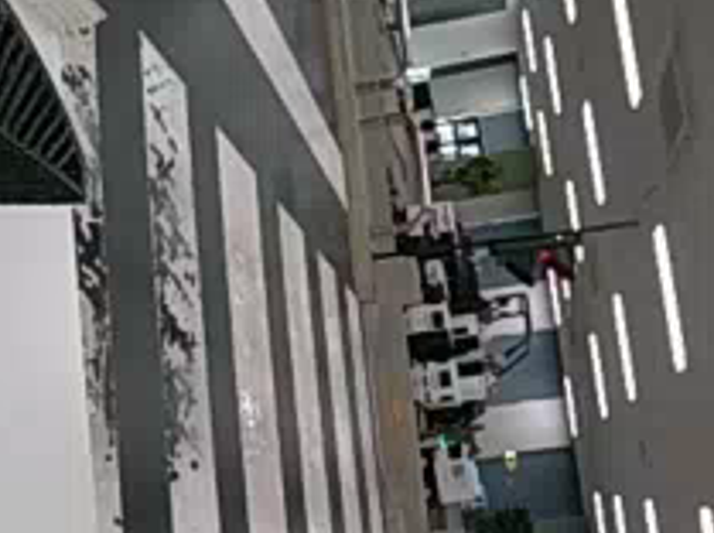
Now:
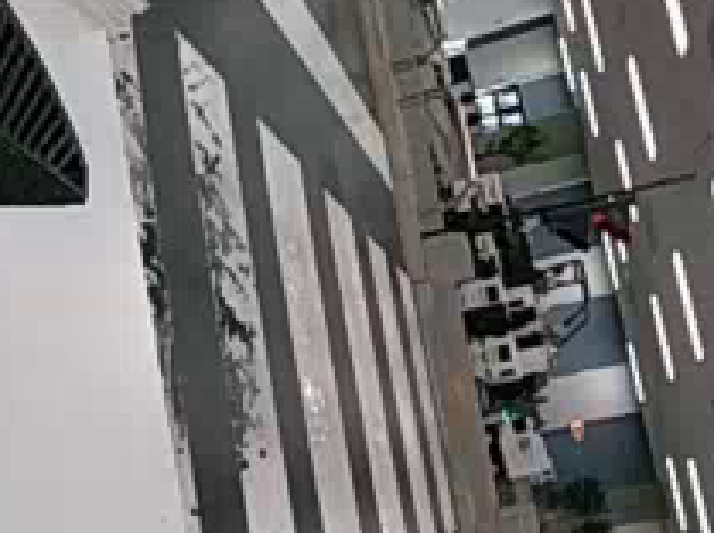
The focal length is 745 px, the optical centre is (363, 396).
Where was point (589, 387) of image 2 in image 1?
[525, 418]
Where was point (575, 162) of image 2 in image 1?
[527, 198]
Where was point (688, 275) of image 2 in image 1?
[626, 317]
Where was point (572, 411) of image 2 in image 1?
[506, 441]
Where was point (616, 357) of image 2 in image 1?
[553, 390]
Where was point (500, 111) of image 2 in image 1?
[459, 141]
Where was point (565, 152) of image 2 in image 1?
[518, 186]
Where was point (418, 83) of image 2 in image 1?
[380, 107]
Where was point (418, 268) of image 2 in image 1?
[367, 289]
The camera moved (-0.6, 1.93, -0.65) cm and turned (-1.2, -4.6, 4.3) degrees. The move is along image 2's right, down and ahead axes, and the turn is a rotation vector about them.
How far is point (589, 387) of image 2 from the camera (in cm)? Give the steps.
Same point in image 1: (525, 418)
Lens distortion: small
With the camera's turn undone = (525, 418) rotated by (1.2, 4.6, -4.3) degrees = (589, 388)
Parallax in y = 388 - 387 = 1 px, too small to triangulate
Depth by eye ≈ 1400.9 cm
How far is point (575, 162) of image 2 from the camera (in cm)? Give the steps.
Same point in image 1: (527, 198)
Lens distortion: small
With the camera's turn undone = (527, 198) rotated by (1.2, 4.6, -4.3) degrees = (576, 163)
Parallax in x = 576 - 575 = 1 px, too small to triangulate
Depth by eye ≈ 1377.7 cm
